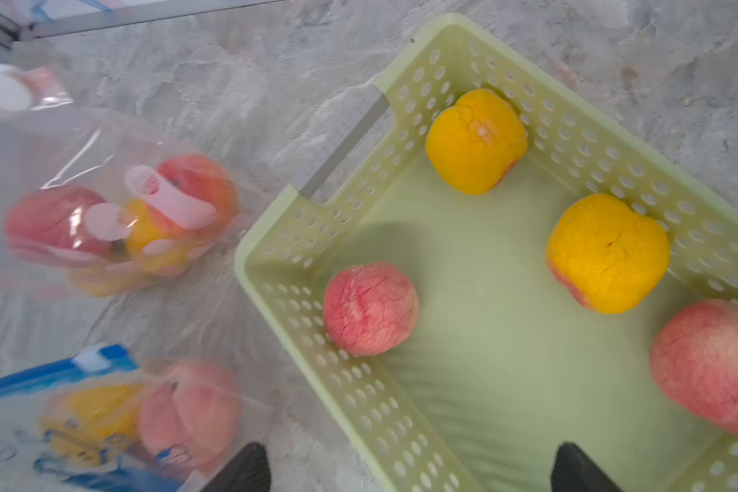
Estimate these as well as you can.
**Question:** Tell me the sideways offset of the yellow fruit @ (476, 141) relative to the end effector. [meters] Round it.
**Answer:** 0.04m to the right

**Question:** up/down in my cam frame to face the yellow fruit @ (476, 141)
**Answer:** up

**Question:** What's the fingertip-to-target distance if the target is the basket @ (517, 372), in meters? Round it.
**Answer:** around 0.20m

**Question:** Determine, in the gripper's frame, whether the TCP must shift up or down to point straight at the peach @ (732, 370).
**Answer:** down

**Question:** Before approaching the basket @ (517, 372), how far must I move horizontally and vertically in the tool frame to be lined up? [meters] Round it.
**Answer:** 0.07m to the right, 0.11m down

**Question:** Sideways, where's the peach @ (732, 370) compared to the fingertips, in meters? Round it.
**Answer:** 0.16m to the right

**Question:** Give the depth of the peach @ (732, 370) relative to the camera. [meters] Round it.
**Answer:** around 0.19m

